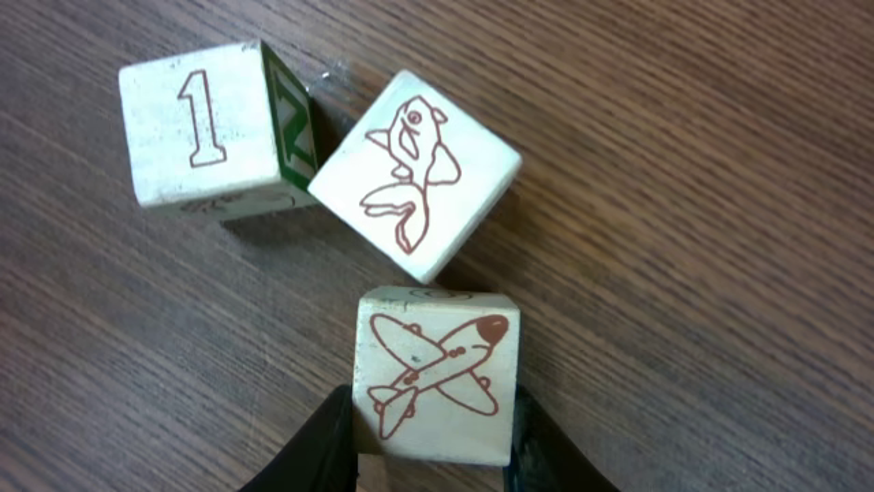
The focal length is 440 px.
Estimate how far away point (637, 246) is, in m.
0.11
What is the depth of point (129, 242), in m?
0.12
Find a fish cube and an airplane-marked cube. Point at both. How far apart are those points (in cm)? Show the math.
Fish cube: at (414, 178), depth: about 8.4 cm
Airplane-marked cube: at (439, 335), depth: about 8.3 cm
Gap in the image plane: about 3.0 cm
Depth gap = 8.4 - 8.3 = 0.1 cm
Distance = sqrt(gap in the image plane^2 + depth gap^2) = sqrt(3.0^2 + 0.1^2) = 3.0 cm
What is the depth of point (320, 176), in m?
0.09
